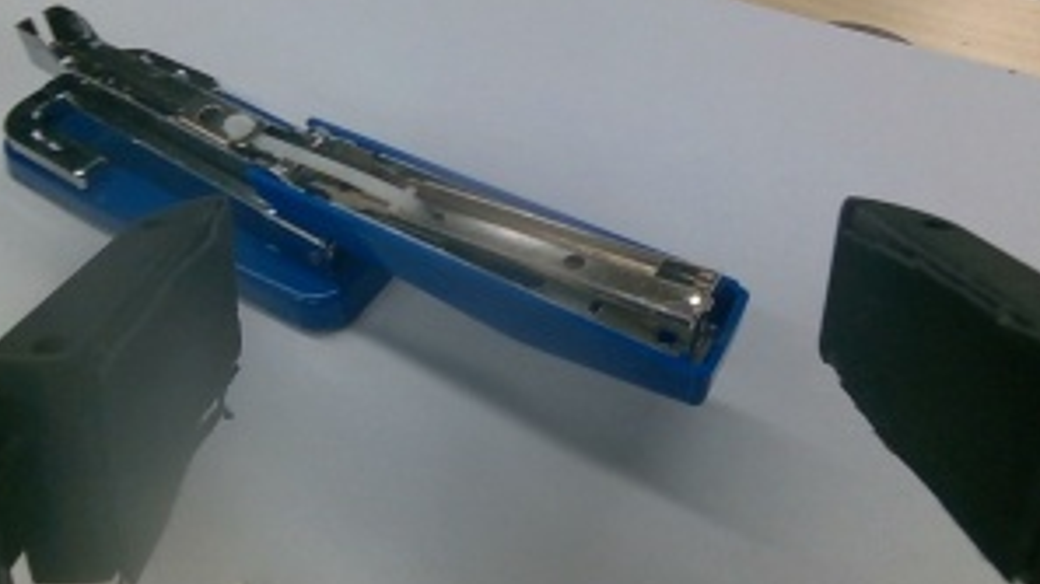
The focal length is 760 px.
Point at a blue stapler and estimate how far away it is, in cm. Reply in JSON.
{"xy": [134, 138], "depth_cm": 20.7}
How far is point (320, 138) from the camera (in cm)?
19.0
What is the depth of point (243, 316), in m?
0.190
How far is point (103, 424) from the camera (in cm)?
6.4
